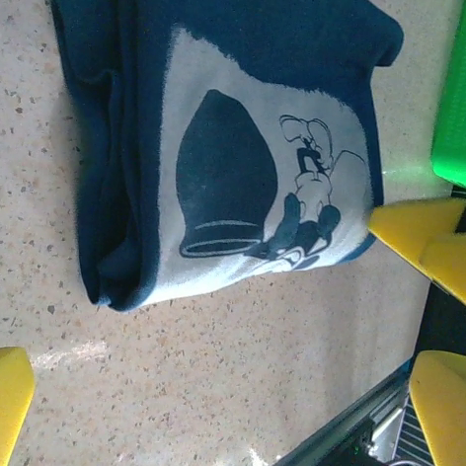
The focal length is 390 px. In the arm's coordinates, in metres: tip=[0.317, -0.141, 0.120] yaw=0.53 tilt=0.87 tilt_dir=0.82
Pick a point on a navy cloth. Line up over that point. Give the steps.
Navy cloth: pixel (225, 103)
Spot straight below the gripper: (33, 267)
Error right in the image ≈ 0.077 m
Error up in the image ≈ 0.068 m
Image right, in the arm's axes = (cos(yaw), sin(yaw)) = (cos(0.53), sin(0.53)) = (0.863, 0.506)
Image up, in the arm's axes = (-sin(yaw), cos(yaw)) = (-0.506, 0.863)
Move = error right × image right + error up × image up = 0.077 × (0.863, 0.506) + 0.068 × (-0.506, 0.863) = (0.032, 0.098) m
Goal = tip + move = (0.317, -0.141) + (0.032, 0.098) = (0.349, -0.043) m
Distance to move = √(0.032² + 0.098²) = 0.103 m
Lined up before the move (within 0.02 m)? 0.103 ≥ 0.02, so no
